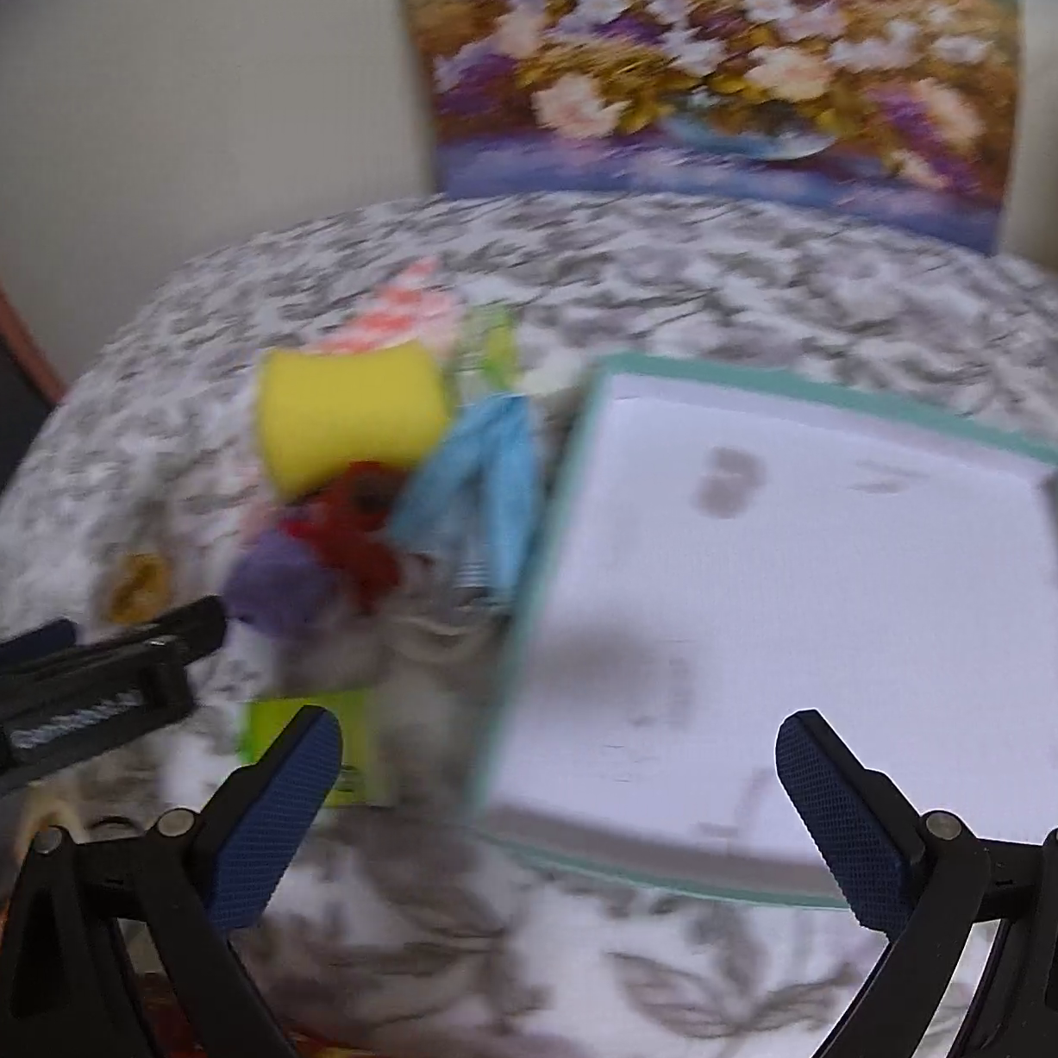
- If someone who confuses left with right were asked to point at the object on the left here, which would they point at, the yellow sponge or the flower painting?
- The flower painting
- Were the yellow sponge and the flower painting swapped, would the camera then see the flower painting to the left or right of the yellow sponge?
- Left
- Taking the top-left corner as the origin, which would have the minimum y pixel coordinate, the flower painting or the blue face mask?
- The flower painting
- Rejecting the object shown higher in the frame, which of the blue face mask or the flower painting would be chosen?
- The blue face mask
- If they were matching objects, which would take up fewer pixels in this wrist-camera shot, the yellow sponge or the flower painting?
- The flower painting
